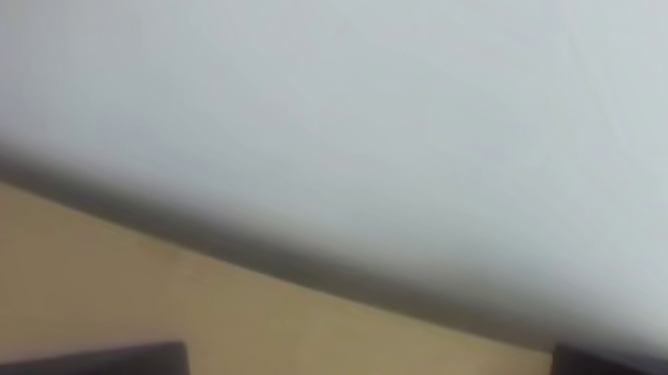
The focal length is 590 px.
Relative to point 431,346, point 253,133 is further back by 12 cm.
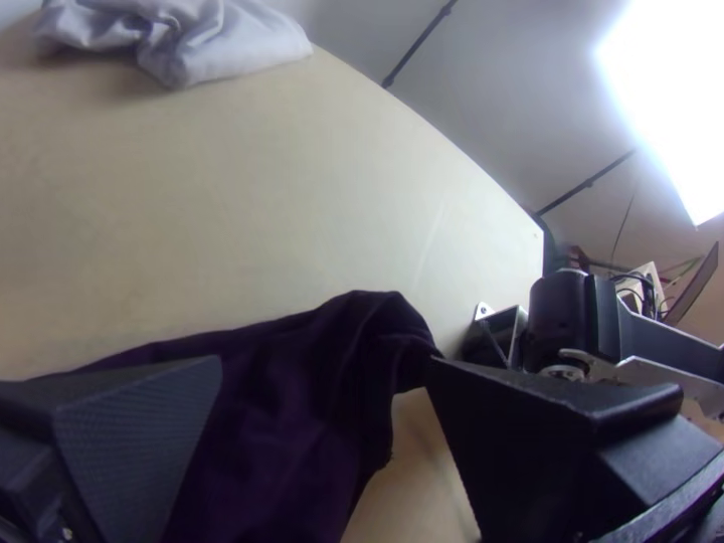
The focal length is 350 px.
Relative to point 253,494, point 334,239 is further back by 12 cm.
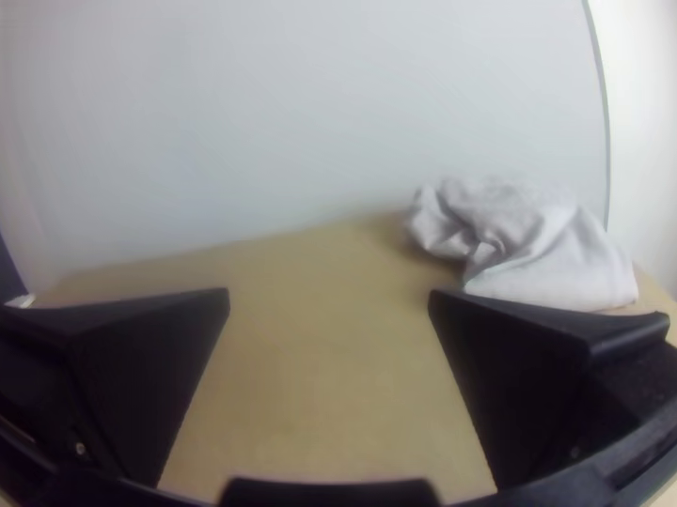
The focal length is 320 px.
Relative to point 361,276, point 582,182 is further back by 19 cm.
